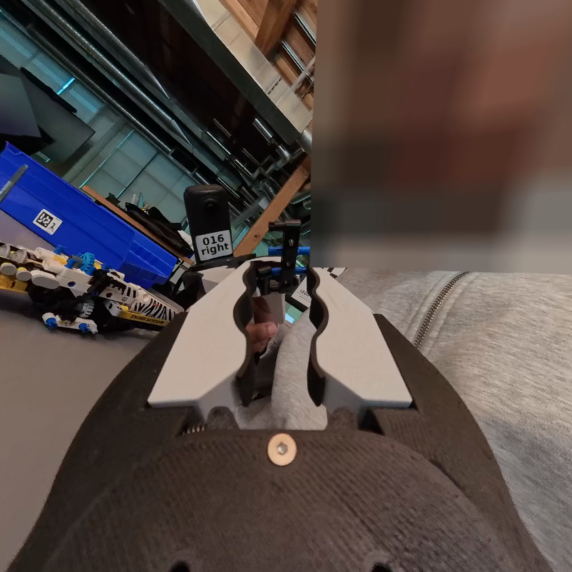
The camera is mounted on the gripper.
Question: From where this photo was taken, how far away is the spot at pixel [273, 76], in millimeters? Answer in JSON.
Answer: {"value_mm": 2417}

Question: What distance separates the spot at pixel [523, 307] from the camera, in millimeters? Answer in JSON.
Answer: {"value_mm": 168}

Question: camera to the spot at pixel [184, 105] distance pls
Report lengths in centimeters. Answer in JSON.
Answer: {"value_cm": 412.9}

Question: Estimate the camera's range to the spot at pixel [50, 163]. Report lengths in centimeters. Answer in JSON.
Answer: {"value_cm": 489.5}

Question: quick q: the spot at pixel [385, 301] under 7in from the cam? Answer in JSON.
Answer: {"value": false}

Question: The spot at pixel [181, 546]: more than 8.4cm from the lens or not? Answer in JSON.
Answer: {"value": false}

